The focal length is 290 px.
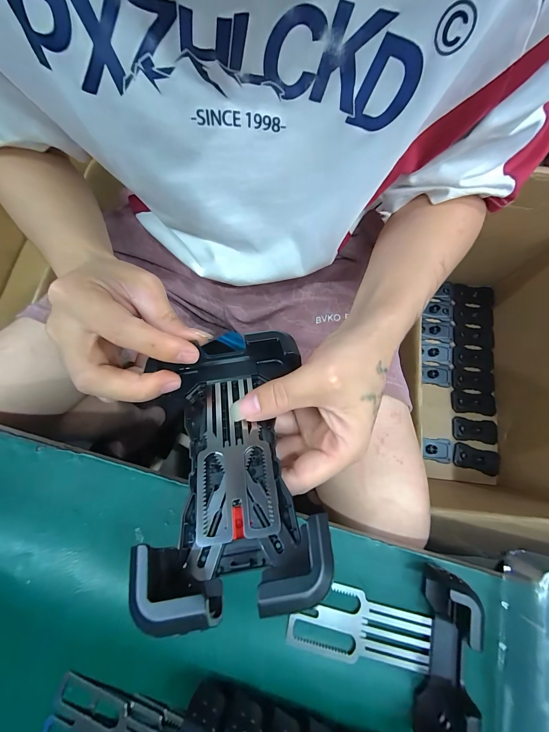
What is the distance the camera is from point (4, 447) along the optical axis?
23.2cm

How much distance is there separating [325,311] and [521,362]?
0.704 meters

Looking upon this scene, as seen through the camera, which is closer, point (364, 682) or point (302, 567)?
point (302, 567)

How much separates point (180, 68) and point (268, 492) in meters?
0.279

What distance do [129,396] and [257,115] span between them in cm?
22.4

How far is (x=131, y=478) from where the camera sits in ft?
0.751

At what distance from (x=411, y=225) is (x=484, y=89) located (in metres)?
0.098

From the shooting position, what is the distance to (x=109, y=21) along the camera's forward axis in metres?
0.173

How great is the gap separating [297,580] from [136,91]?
0.304 meters

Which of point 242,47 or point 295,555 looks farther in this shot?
point 242,47

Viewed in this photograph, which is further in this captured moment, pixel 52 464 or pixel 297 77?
pixel 52 464

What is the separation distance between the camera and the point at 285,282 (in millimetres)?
401

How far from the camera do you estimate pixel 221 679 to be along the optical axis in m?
0.192

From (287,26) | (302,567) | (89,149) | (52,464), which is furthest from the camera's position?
(89,149)

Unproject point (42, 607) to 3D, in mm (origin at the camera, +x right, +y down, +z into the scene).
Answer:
(-161, 167, 201)

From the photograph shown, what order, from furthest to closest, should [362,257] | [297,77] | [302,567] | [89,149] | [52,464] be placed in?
[362,257], [89,149], [52,464], [297,77], [302,567]

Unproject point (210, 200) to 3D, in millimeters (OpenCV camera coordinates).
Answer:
(-62, -160, 280)

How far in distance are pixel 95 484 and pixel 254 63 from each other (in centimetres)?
31.9

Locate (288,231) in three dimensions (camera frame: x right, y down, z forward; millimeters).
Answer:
(15, -142, 307)

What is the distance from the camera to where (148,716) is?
0.187 meters

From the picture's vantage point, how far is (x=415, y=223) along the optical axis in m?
0.265

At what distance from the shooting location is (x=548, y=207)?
2.246 ft

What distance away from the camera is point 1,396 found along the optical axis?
29.1 cm
